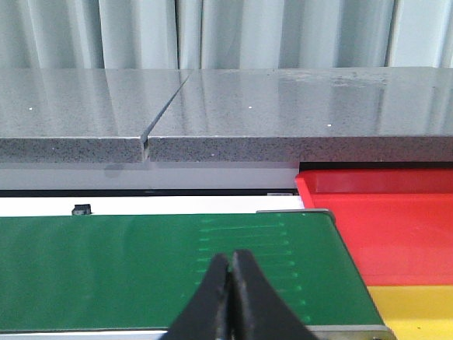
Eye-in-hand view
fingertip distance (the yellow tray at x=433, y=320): 287 mm
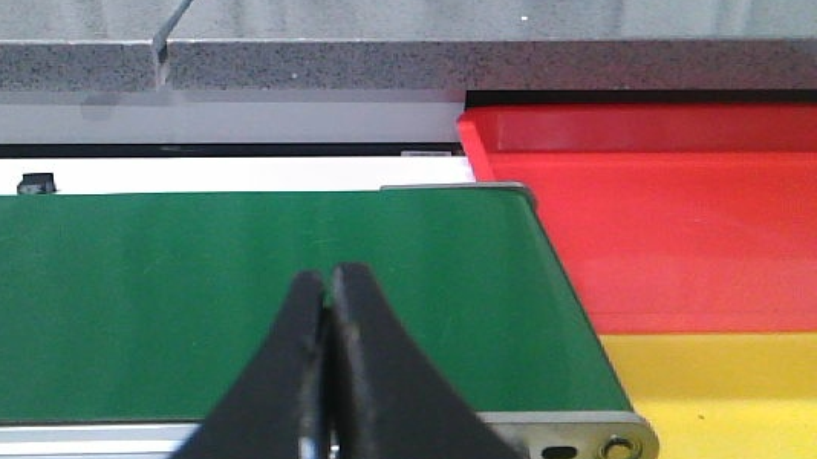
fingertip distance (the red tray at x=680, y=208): 431 mm
